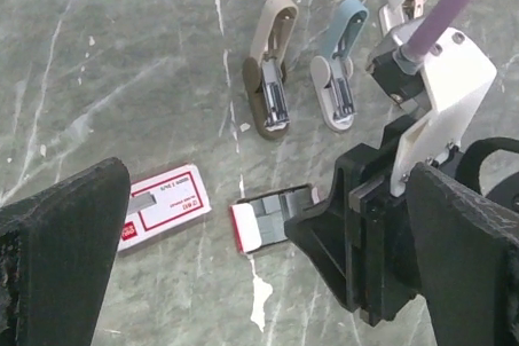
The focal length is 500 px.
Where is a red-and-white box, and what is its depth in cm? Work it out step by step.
Location: (178, 189)
Endpoints: (145, 179), (167, 231)
Size in the image = sqrt((167 - 145)^2 + (231 - 179)^2) = 56 px
True size ≈ 3.7 cm
Depth = focal length * true size / size in the image = 500 * 3.7 / 56 = 33.0 cm
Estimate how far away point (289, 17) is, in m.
0.357
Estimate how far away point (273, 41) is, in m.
0.371
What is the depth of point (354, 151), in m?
0.247
